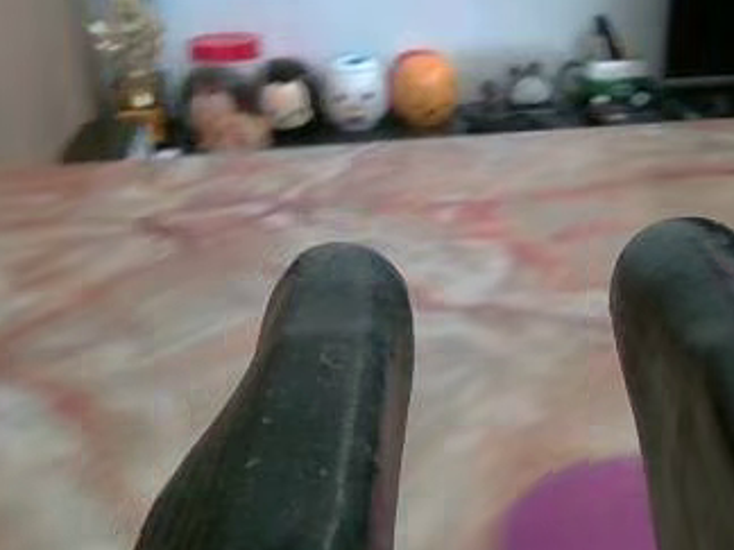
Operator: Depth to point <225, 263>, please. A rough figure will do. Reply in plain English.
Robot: From the lens, point <225, 263> is about 58 cm away.
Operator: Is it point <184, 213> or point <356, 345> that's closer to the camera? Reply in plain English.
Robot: Out of point <184, 213> and point <356, 345>, closest to the camera is point <356, 345>.
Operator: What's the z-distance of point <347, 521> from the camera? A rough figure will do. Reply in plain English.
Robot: The scene depth at point <347, 521> is 6 cm.
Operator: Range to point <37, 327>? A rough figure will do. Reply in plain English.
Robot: The camera is separated from point <37, 327> by 51 cm.
